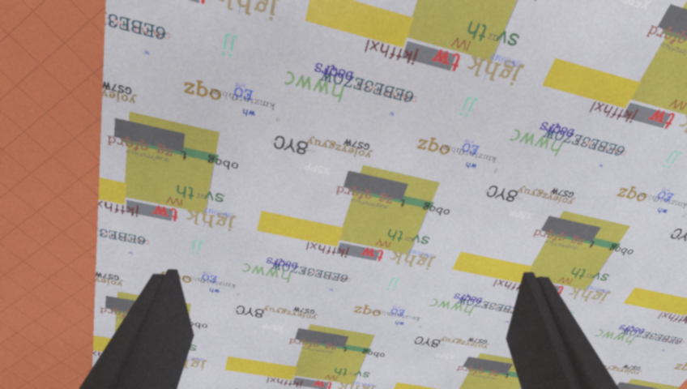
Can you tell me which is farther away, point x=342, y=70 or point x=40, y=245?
Point x=40, y=245
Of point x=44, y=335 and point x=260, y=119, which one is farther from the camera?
Point x=44, y=335
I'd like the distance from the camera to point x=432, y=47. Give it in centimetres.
12.2 cm
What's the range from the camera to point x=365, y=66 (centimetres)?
12.3 cm
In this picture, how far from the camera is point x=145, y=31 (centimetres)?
11.7 cm
